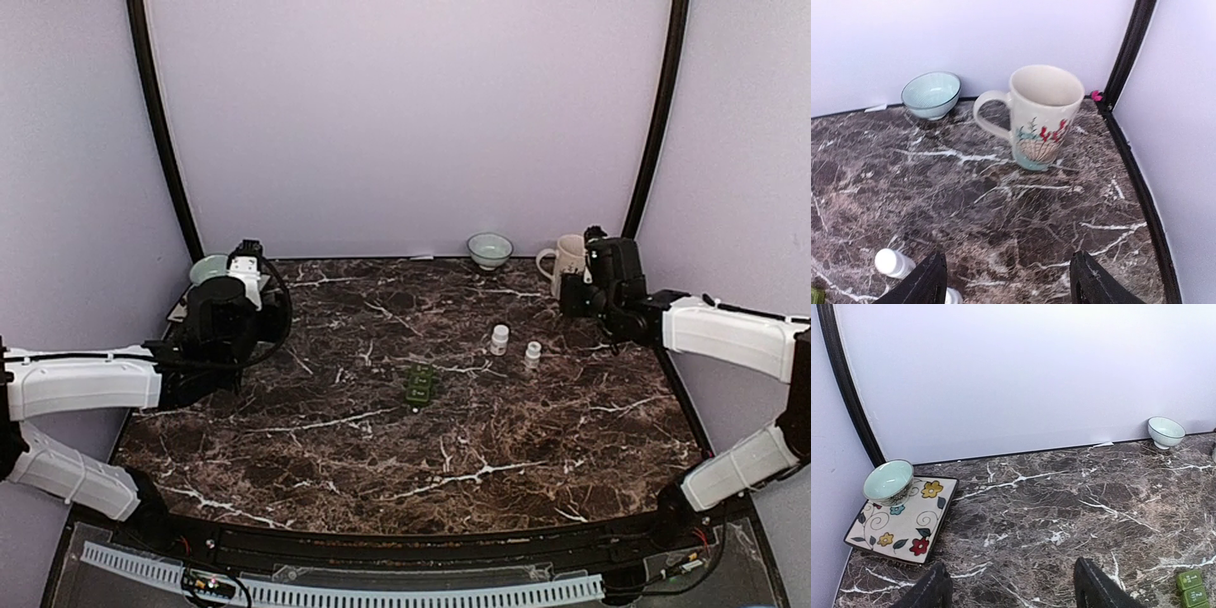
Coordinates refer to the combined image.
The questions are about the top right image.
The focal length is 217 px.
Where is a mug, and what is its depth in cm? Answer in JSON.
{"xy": [1042, 117], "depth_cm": 24.0}
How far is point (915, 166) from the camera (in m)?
0.336
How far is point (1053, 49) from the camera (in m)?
0.394
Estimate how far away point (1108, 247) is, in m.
0.265
